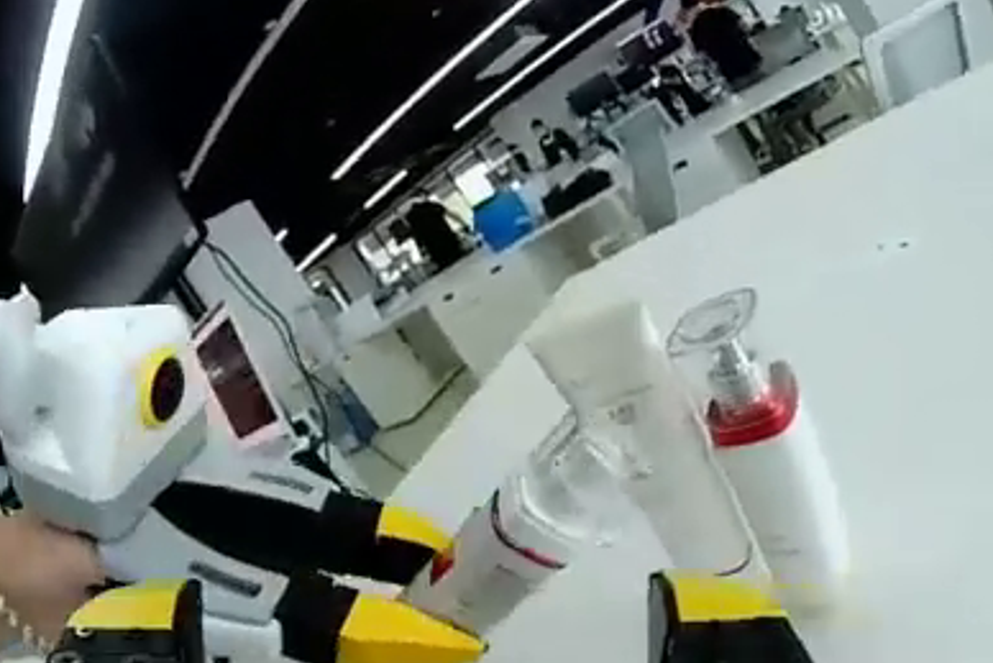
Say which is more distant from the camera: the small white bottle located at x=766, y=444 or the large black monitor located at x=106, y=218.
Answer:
large black monitor
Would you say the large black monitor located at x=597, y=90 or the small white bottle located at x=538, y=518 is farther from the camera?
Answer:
large black monitor
